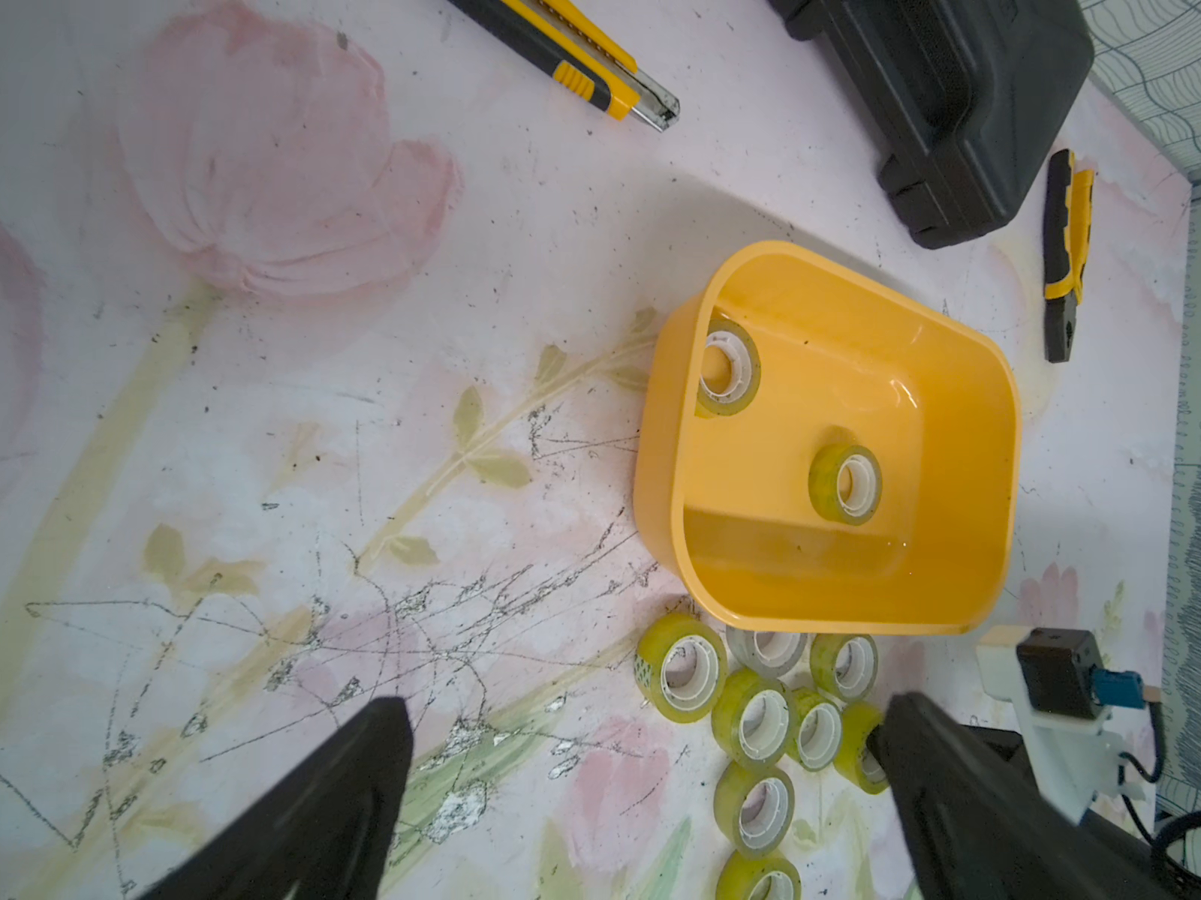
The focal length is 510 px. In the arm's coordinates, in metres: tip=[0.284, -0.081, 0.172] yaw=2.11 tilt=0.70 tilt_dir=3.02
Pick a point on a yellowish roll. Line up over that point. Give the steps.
Yellowish roll: pixel (679, 648)
Where the gripper would land: (495, 578)
Error right in the image ≈ 0.097 m
Error up in the image ≈ -0.044 m
Image right, in the arm's axes = (cos(yaw), sin(yaw)) = (cos(2.11), sin(2.11)) = (-0.513, 0.858)
Image up, in the arm's axes = (-sin(yaw), cos(yaw)) = (-0.858, -0.513)
Move = error right × image right + error up × image up = 0.097 × (-0.513, 0.858) + (-0.044) × (-0.858, -0.513) = (-0.012, 0.106) m
Goal = tip + move = (0.284, -0.081) + (-0.012, 0.106) = (0.272, 0.025) m
Length of the move = √((-0.012)² + 0.106²) = 0.107 m
Lined up already (within 0.02 m)? 0.107 ≥ 0.02, so no
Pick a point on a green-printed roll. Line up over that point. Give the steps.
Green-printed roll: pixel (844, 476)
Where the gripper would land: (495, 578)
Error right in the image ≈ 0.218 m
Error up in the image ≈ 0.042 m
Image right, in the arm's axes = (cos(yaw), sin(yaw)) = (cos(2.11), sin(2.11)) = (-0.513, 0.858)
Image up, in the arm's axes = (-sin(yaw), cos(yaw)) = (-0.858, -0.513)
Move = error right × image right + error up × image up = 0.218 × (-0.513, 0.858) + 0.042 × (-0.858, -0.513) = (-0.148, 0.165) m
Goal = tip + move = (0.284, -0.081) + (-0.148, 0.165) = (0.136, 0.084) m
Length of the move = √((-0.148)² + 0.165²) = 0.222 m
Lined up already (within 0.02 m)? 0.222 ≥ 0.02, so no
